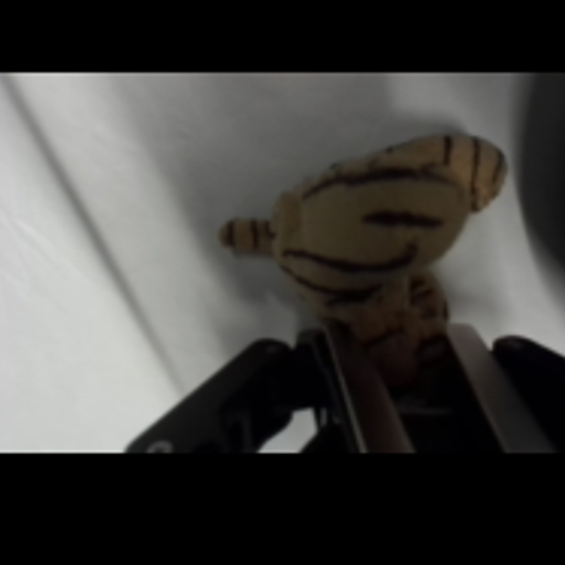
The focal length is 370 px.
From where the camera is, is the spot at pixel column 161, row 406 the more distant one compared to the spot at pixel column 28, row 107? (yes/no)
yes
the spot at pixel column 267, row 336 or the spot at pixel column 143, row 158 nearer to camera
spot at pixel column 143, row 158
distance from camera to the spot at pixel column 22, row 213 (inches)? Digits only.
6.2
Range to the spot at pixel column 545, row 276 (inches)? Digits only.
6.0
How far apart, point to point, are the spot at pixel column 545, row 276 and the spot at pixel column 101, row 276 (inches)? Digits only.
7.6
